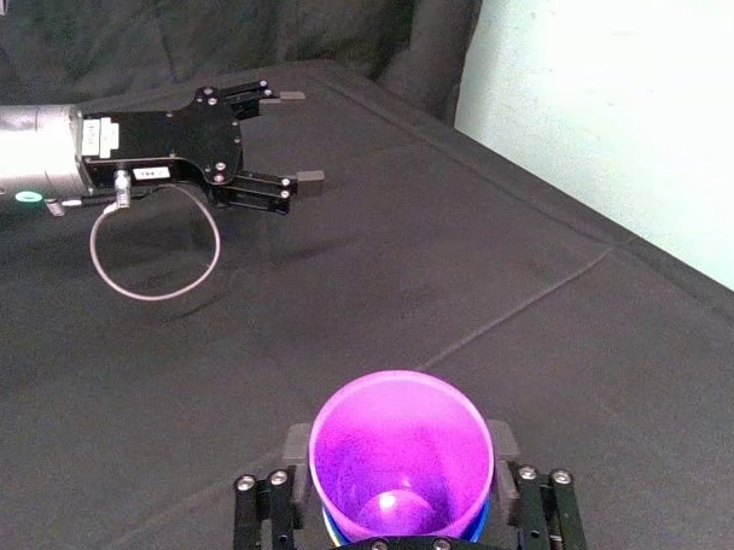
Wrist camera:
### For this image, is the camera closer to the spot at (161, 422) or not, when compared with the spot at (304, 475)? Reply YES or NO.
NO

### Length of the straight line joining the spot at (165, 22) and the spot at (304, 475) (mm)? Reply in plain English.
Straight line: 694 mm.

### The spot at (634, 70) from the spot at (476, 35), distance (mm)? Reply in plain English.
311 mm or so.

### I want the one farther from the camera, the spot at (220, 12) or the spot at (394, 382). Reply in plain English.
Farther: the spot at (220, 12)

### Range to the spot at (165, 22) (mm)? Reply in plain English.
Roughly 652 mm from the viewpoint.

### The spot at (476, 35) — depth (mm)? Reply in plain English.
The depth is 869 mm.

